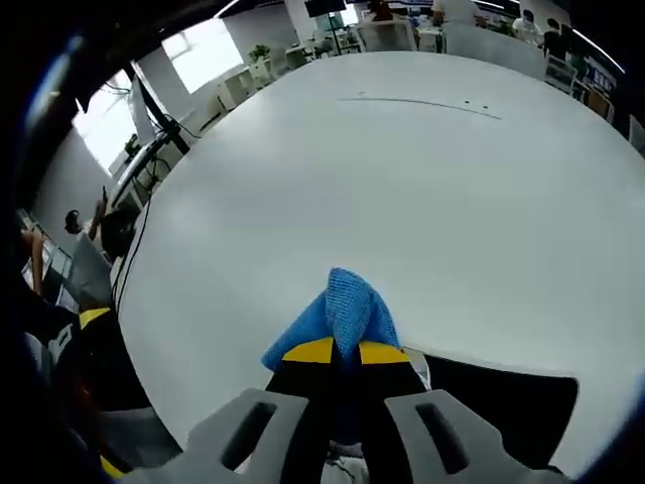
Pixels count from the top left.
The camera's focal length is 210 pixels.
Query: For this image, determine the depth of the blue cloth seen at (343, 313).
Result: Around 10.1 cm.
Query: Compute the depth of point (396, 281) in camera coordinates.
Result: Roughly 14.8 cm.
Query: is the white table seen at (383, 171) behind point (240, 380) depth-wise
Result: yes
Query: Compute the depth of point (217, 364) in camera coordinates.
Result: Roughly 14.7 cm from the viewpoint.
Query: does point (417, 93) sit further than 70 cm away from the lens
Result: no
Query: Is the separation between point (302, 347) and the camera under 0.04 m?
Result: no
